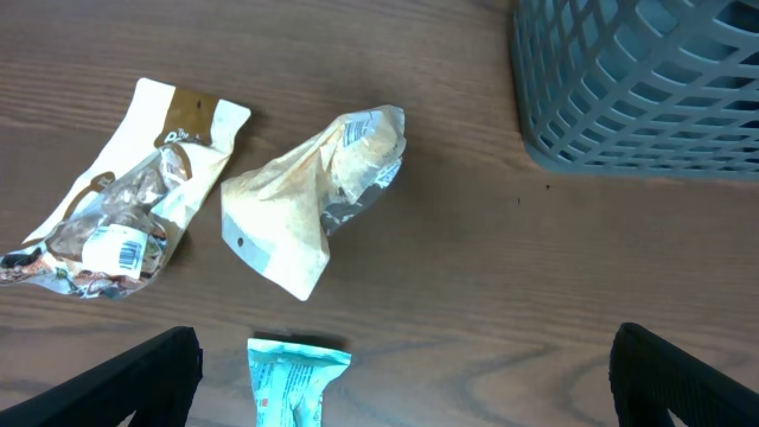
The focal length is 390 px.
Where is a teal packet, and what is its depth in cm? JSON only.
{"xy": [293, 368], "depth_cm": 29.2}
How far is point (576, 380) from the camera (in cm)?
34.8
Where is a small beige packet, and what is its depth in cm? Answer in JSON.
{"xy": [288, 202], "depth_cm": 31.5}
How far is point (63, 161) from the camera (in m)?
0.370
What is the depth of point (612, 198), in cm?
41.1
